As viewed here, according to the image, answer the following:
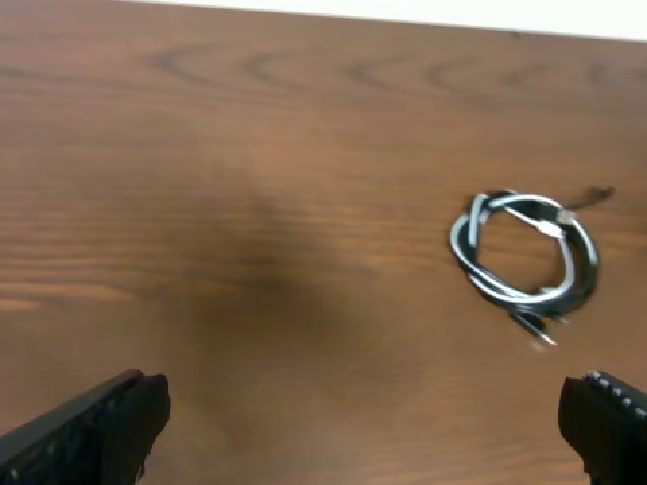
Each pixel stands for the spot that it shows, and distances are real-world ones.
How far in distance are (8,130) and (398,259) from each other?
339 millimetres

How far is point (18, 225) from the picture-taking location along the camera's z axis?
34.3cm

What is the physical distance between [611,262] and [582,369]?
0.405ft

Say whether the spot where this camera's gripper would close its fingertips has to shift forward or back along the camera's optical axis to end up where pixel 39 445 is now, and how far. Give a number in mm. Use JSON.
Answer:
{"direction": "back", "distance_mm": 27}

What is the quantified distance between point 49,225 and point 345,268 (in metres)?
0.225

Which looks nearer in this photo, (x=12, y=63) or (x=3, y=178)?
(x=3, y=178)

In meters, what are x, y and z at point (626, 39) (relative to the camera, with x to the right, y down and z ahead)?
(0.456, -0.307, 0.613)

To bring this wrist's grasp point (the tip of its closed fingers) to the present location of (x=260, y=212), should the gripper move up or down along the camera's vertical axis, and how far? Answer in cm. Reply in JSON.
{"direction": "up", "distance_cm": 5.9}

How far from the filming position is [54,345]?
0.995 ft

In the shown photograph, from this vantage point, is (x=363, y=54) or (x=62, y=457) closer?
(x=62, y=457)

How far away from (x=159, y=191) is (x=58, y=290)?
10.3cm

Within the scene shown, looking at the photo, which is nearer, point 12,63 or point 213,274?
point 213,274

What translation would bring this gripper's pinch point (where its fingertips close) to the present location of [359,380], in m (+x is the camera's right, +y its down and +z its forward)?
(0.018, 0.066, 0.220)

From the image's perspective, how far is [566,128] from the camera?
1.600 ft

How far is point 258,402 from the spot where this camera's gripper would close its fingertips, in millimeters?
224

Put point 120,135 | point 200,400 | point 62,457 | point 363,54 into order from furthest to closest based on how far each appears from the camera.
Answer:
1. point 363,54
2. point 120,135
3. point 200,400
4. point 62,457

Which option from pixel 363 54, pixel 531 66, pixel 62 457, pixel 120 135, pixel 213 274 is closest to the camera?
pixel 62 457

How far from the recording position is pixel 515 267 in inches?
14.98

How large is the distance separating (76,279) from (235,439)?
0.161m

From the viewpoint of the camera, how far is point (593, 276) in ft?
1.214

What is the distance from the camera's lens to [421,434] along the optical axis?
11.83 inches

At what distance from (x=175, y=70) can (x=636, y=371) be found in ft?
1.658

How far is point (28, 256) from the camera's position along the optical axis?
1.090 feet

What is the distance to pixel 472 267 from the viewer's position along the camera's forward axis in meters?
0.355

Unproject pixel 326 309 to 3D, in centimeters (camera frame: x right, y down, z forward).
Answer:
(0.3, 5.1, 33.9)

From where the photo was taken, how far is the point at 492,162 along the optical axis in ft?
1.452

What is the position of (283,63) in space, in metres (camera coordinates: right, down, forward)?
(-0.041, -0.190, 0.472)
